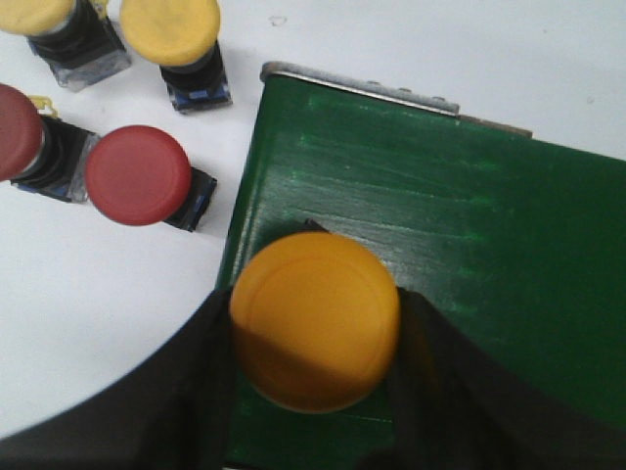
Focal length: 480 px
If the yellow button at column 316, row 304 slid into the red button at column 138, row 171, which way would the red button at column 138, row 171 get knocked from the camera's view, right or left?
Left

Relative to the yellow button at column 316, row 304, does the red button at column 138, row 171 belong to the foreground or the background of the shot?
The background

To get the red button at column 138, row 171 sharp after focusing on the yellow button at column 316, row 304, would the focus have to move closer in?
No

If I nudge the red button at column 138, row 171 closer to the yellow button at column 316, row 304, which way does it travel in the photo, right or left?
Right

